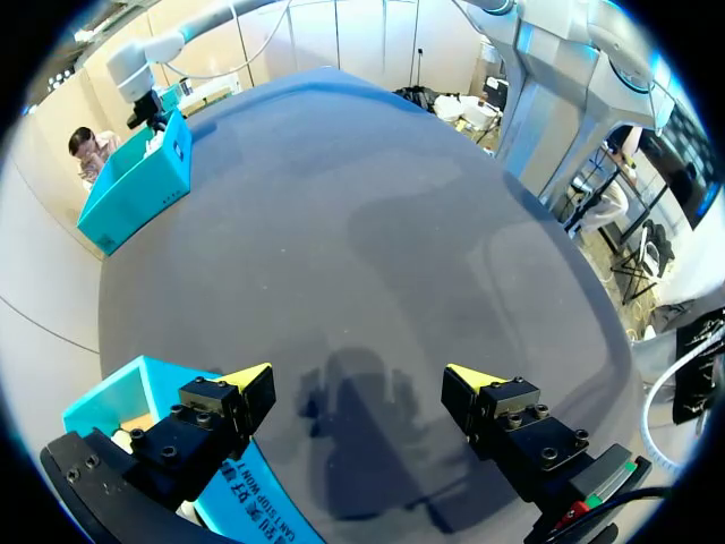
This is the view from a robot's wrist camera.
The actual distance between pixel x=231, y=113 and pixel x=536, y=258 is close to 95.3 cm.
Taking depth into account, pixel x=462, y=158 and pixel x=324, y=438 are 55.1 cm apart.
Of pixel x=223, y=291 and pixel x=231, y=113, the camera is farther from pixel x=231, y=113.
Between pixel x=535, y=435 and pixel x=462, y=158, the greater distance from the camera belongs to pixel x=462, y=158.
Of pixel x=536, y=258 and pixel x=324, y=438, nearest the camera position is pixel x=324, y=438.
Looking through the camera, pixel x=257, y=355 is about 26.8 cm away.
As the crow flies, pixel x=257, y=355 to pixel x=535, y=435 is 29.1 cm.
